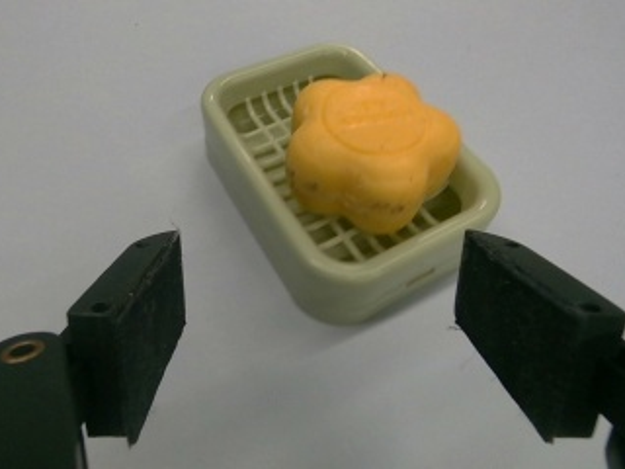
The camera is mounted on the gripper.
From the camera, how far is the surface at <118, 100>? about 22.7cm
How far back from the lens is the surface at <40, 161>? about 19.9cm
is the surface at <520, 423> behind the surface at <41, 86> depth-wise
Yes or no? no
Guess how far the surface at <188, 444> is from the lens. about 13.6cm
